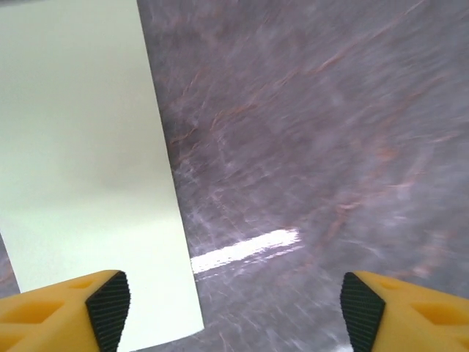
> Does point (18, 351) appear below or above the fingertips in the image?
below
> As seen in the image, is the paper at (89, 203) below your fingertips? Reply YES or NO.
NO
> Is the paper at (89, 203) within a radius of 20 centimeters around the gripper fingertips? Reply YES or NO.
YES
